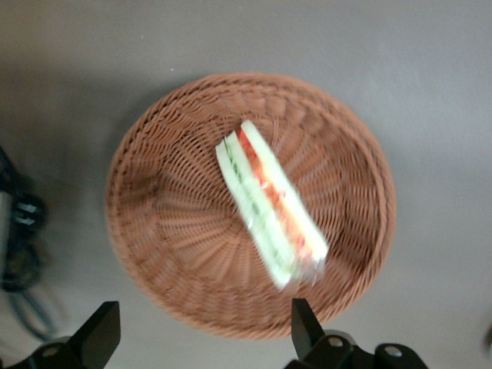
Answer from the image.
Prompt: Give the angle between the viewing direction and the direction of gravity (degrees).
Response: 18 degrees.

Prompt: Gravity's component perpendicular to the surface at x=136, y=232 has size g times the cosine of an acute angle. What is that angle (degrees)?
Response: 57 degrees.

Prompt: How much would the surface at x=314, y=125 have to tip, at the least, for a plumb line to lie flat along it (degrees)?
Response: 26 degrees.

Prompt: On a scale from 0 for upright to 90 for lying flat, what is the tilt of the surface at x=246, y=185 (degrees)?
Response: 45 degrees.

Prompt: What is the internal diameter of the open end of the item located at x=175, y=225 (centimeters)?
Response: 27.2 cm.

